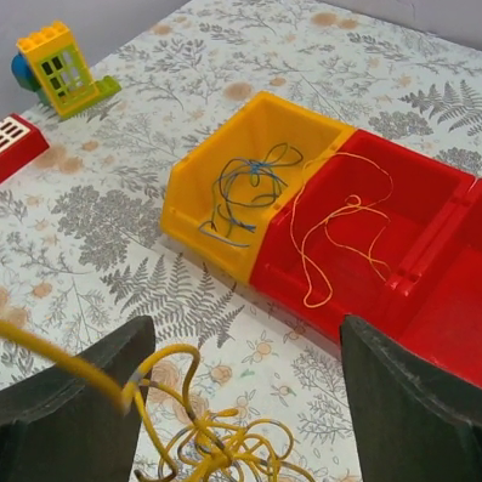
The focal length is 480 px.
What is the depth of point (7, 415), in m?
0.072
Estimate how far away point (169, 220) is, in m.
0.479
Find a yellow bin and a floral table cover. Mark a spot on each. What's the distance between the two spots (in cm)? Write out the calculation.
Yellow bin: pixel (270, 122), depth ≈ 52.3 cm
Floral table cover: pixel (62, 251), depth ≈ 52.8 cm
Offset across the image ≈ 27.1 cm
Depth offset = 52.8 - 52.3 = 0.5 cm
Total distance = √(offset across the image² + depth offset²) = √(27.1² + 0.5²) = 27.1 cm
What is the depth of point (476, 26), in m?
0.618
